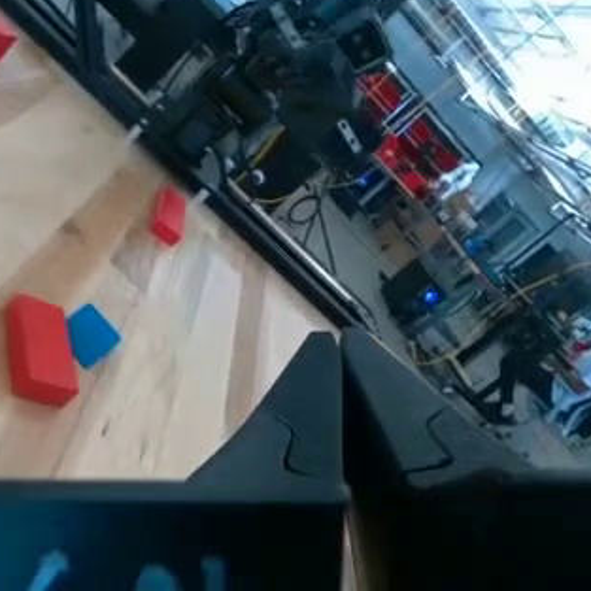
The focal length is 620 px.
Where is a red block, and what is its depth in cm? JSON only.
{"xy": [44, 382], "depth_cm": 31.0}
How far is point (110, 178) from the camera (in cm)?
57.9
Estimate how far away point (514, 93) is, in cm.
435.8
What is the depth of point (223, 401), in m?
0.463
